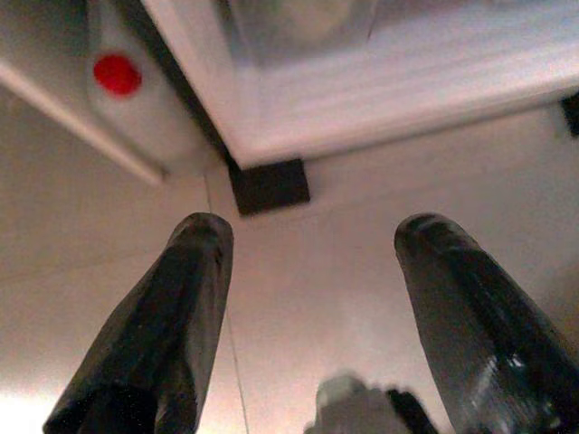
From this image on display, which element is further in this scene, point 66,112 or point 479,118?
point 479,118

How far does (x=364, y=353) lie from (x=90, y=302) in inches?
17.10

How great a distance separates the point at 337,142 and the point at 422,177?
15.7cm

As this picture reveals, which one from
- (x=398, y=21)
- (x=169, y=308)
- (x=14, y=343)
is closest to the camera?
(x=169, y=308)

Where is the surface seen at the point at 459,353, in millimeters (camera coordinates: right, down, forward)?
(32, 26, 69)

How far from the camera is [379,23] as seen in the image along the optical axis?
0.48 metres

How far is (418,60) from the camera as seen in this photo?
1.681ft

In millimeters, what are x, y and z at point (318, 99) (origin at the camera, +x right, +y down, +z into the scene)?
(40, -167, 519)

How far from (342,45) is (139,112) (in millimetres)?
289

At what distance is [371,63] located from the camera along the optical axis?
0.52 metres

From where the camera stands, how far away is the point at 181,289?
65 mm

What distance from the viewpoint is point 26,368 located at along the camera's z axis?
57.6 centimetres

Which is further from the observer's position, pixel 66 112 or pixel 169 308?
pixel 66 112

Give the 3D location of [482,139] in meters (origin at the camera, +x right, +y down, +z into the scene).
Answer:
(0.302, -0.121, 0.573)

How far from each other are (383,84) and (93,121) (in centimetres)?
37.1

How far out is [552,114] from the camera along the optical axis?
1.868ft

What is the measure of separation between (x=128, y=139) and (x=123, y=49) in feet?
0.32

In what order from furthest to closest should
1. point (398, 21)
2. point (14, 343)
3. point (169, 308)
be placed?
point (14, 343) > point (398, 21) > point (169, 308)

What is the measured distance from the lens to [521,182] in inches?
22.03

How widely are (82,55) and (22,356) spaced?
48.8 centimetres

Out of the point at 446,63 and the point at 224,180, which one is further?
the point at 224,180

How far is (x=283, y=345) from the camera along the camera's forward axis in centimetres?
54.1

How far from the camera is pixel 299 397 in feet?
1.71
